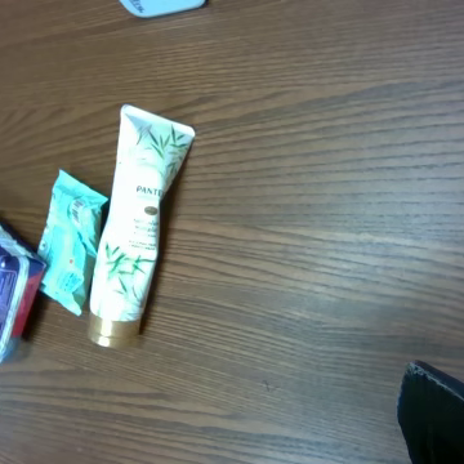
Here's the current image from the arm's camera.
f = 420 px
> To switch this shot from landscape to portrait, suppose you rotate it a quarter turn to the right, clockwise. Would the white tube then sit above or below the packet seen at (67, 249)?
below
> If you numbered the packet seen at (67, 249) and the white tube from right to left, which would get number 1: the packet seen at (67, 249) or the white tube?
the white tube
